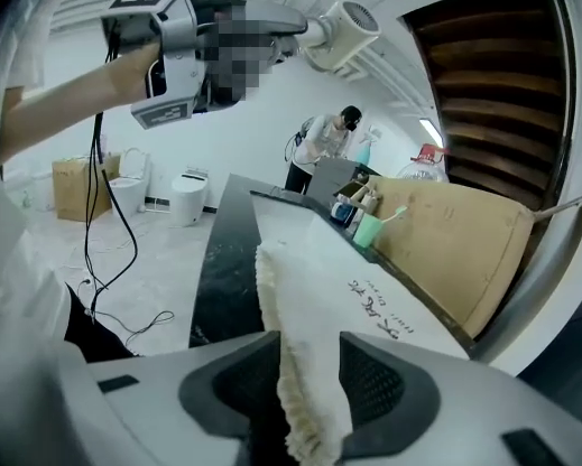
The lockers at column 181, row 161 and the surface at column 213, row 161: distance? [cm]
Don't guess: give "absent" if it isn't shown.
absent
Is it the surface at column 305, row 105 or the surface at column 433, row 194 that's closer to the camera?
the surface at column 433, row 194
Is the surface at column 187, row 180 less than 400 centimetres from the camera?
yes
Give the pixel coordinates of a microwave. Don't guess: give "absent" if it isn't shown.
absent
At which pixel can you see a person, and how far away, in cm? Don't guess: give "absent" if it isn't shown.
column 330, row 138, 160 centimetres
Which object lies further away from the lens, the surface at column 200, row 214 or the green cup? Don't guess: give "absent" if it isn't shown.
the surface at column 200, row 214
